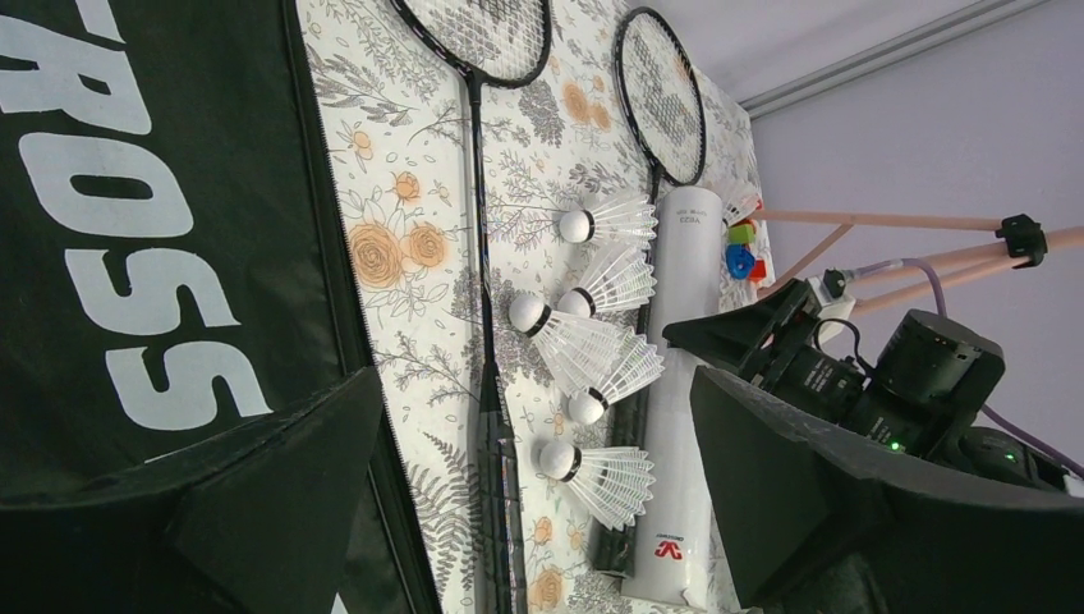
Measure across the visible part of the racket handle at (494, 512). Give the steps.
Real size: about 2.5 cm
Edge pixels: (479, 514), (520, 511)
Size in the image = sqrt((520 - 479)^2 + (514 - 511)^2) = 41 px
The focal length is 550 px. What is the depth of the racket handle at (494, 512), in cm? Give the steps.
Distance = focal length * real size / size in the image = 550 * 2.5 / 41 = 33.5 cm
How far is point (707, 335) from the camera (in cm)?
46.8
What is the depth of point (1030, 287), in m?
0.688
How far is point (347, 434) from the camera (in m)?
0.123
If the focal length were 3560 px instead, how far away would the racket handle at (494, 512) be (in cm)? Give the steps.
Distance = focal length * real size / size in the image = 3560 * 2.5 / 41 = 217.1 cm
